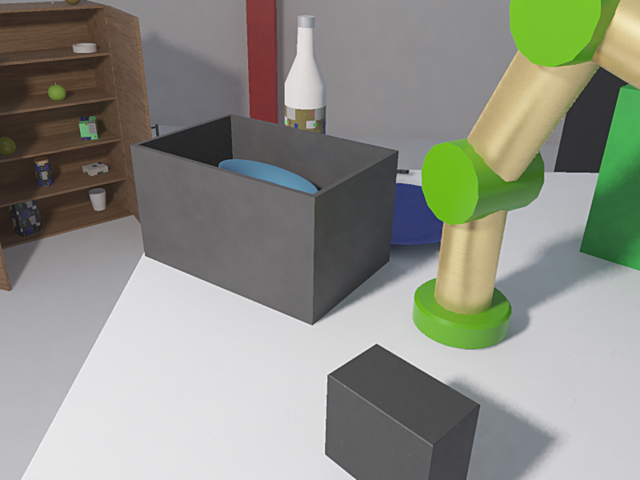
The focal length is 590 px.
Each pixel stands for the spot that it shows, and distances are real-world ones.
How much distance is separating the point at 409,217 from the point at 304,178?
0.211m

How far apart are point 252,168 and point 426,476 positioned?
527mm

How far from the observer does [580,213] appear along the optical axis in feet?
3.408

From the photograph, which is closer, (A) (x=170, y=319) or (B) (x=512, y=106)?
(B) (x=512, y=106)

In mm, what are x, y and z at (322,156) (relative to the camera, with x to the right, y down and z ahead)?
(3, -122, 860)

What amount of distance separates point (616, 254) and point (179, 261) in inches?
25.08

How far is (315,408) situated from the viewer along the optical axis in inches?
23.48

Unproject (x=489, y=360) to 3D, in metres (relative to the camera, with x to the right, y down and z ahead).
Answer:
(0.192, 0.137, 0.670)

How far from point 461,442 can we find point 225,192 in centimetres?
40.5

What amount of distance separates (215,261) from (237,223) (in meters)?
0.079

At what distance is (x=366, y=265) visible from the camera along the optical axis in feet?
2.642

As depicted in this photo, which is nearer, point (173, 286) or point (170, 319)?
point (170, 319)

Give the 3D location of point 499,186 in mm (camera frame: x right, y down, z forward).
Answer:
(183, -54, 602)

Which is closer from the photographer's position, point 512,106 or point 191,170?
point 512,106

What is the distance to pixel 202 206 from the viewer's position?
0.754 meters

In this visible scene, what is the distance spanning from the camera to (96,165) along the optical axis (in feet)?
8.865

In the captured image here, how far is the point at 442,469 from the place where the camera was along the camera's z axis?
46.0 cm

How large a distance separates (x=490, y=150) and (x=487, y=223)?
8.8 cm

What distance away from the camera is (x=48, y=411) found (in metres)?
1.615

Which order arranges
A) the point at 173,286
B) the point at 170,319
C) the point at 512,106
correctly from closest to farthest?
the point at 512,106
the point at 170,319
the point at 173,286

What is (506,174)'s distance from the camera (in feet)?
1.961

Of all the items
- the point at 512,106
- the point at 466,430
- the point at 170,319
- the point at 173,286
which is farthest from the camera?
the point at 173,286

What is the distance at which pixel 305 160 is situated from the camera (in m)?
0.881
